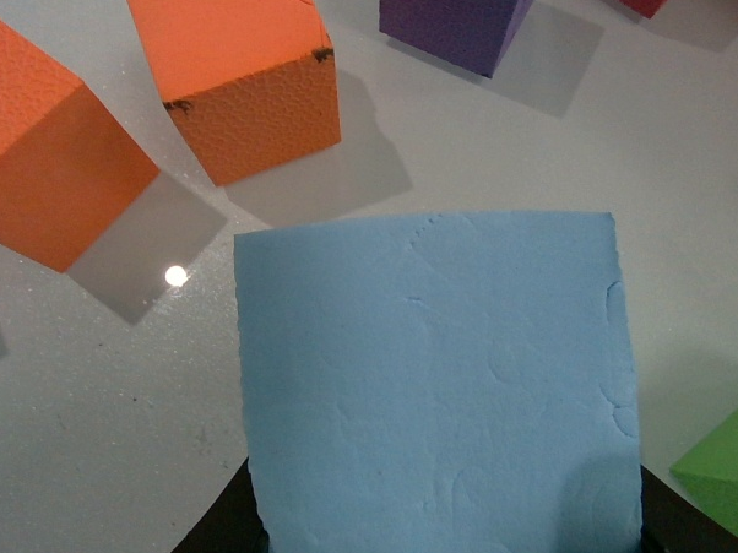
the surface at (45, 251) range from camera (mm) = 188
lens-to-held blue block at (438, 388) distance (mm) = 67
camera range to the surface at (471, 150) (mm) = 224
